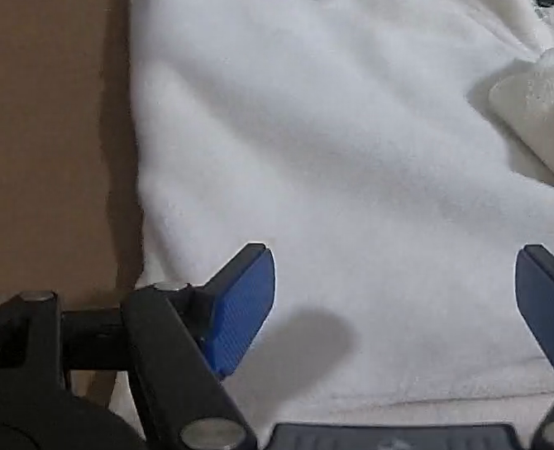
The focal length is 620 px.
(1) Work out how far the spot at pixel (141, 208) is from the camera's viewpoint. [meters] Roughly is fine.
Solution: Roughly 0.22 meters.
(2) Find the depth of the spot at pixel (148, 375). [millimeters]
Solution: Roughly 83 millimeters from the viewpoint.
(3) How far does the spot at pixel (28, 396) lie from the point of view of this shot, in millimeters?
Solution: Somewhere near 74 millimeters.
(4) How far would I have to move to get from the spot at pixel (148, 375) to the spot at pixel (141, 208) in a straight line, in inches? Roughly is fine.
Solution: My estimate is 6 inches.
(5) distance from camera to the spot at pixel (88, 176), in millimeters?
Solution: 234 millimeters.
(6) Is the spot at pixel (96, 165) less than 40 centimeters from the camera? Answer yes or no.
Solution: Yes.
